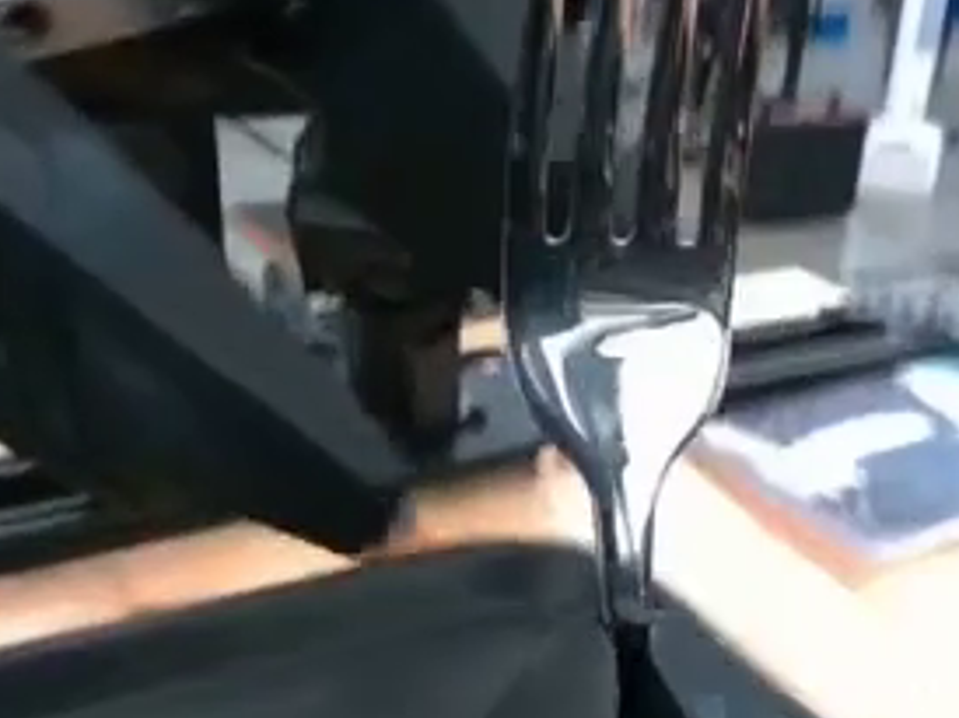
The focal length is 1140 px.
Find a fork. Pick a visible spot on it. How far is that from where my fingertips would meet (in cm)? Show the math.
Where the fingertips would meet: pixel (630, 659), depth ≈ 10.9 cm
Fork: pixel (617, 274), depth ≈ 11.2 cm
Forward = object depth - fingertip depth = 11.2 - 10.9 = 0.3 cm
Right of the fingertips ≈ -0.1 cm
Down from the fingertips ≈ -3.7 cm
Total distance = sqrt(forward^2 + right^2 + down^2) = sqrt(0.3^2 + (-0.1)^2 + (-3.7)^2) = 3.7 cm
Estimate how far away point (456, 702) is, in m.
0.42
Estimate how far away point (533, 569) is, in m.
0.48
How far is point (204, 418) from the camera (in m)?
0.10
